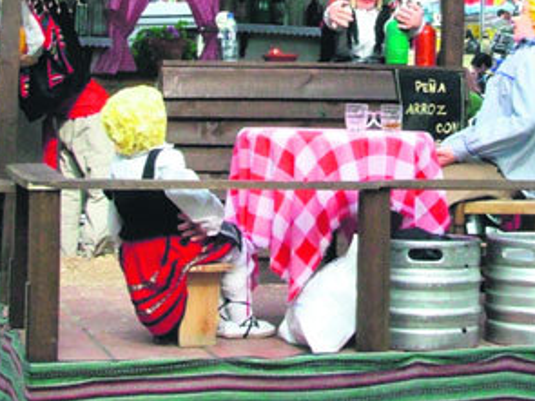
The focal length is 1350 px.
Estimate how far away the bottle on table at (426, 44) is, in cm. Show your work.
Edge pixels: (428, 22), (427, 67)
Physical span ≈ 31.3 cm
Span in the image = √((428 - 427)² + (67 - 22)²) = 45 px
Distance from the camera = focal length × physical span / span in the image = 1350 × 31.3 / 45 = 939.0 cm
